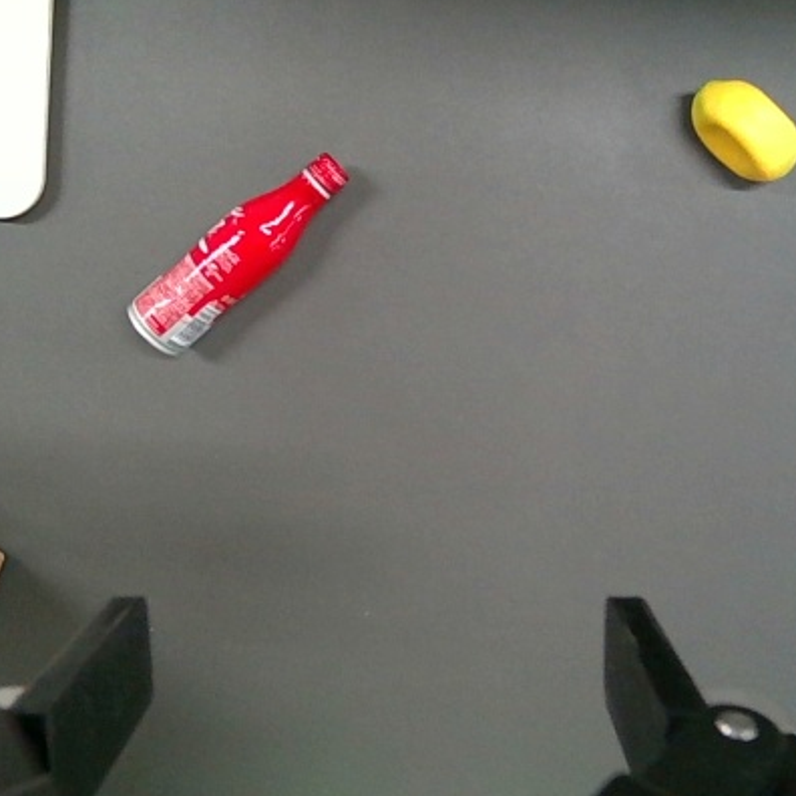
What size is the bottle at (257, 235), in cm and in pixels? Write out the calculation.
Physical span ≈ 19.6 cm
Endpoints: (144, 338), (338, 163)
Span in the image = √((338 − 144)² + (338 − 163)²) = 261 px
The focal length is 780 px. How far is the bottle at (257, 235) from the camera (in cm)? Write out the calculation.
Depth = focal length × physical span / span in the image = 780 × 19.6 / 261 = 58.6 cm
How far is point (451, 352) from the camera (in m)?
0.599
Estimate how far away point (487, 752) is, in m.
0.644
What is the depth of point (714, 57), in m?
0.561
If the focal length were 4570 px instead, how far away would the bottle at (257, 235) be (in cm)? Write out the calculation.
Depth = focal length × physical span / span in the image = 4570 × 19.6 / 261 = 343.2 cm
